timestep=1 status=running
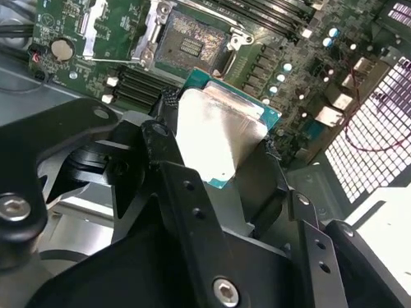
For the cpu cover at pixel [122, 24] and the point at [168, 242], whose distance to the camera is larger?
the cpu cover at pixel [122, 24]
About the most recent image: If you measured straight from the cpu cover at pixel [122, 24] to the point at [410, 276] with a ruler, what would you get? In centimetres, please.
roughly 59.6 centimeters
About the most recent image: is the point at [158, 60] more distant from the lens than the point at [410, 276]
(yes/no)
no
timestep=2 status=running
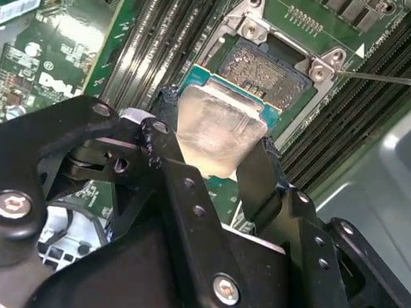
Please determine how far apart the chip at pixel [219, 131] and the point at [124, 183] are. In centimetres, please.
roughly 5.6 centimeters
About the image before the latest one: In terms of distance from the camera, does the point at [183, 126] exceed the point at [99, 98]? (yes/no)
no
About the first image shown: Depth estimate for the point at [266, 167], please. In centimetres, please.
roughly 13.4 centimeters
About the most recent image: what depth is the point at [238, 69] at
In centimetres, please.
roughly 18.3 centimeters
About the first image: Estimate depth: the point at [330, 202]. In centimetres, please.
roughly 29.2 centimeters
